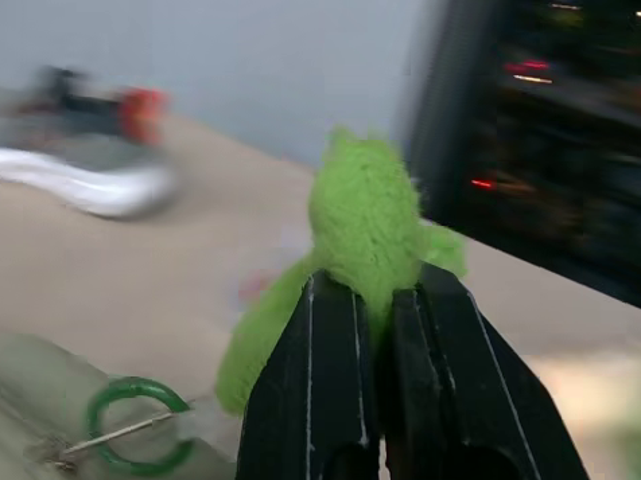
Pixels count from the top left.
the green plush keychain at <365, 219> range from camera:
8 centimeters.
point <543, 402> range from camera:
6 centimeters.
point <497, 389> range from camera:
6 centimeters.
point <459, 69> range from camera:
77 centimeters.
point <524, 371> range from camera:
7 centimeters.
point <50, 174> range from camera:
50 centimeters.
